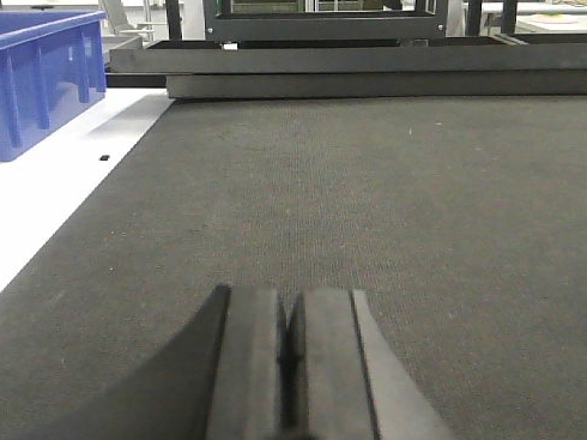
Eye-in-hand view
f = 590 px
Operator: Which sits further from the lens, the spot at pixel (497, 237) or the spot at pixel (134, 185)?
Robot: The spot at pixel (134, 185).
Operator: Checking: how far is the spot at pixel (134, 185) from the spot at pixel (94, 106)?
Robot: 55.4 centimeters.
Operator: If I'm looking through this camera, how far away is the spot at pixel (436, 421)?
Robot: 8.8 centimeters.
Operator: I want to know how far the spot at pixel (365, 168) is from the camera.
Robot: 67.0 centimeters.
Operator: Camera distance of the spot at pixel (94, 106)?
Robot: 112.4 centimeters.
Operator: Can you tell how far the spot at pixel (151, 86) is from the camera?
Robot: 124.5 centimeters.
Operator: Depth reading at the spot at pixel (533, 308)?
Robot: 39.9 centimeters.
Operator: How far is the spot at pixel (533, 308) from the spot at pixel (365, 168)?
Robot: 30.5 centimeters.
